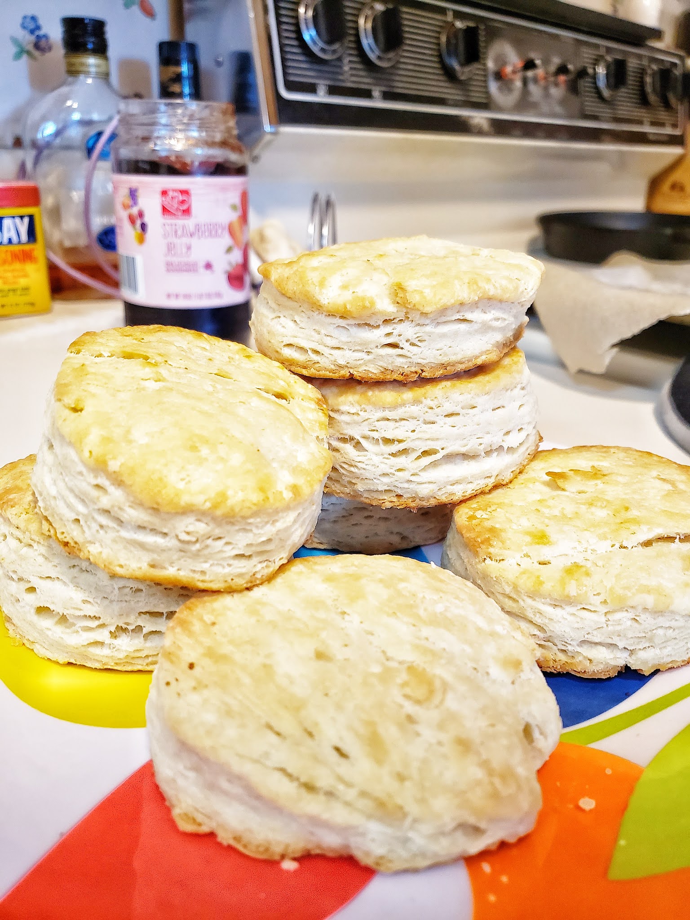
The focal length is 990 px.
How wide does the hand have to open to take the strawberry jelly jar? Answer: 8 centimetres
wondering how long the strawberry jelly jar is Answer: 14 centimetres
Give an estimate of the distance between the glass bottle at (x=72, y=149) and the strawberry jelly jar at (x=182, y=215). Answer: 20 centimetres
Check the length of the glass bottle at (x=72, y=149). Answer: 21 centimetres
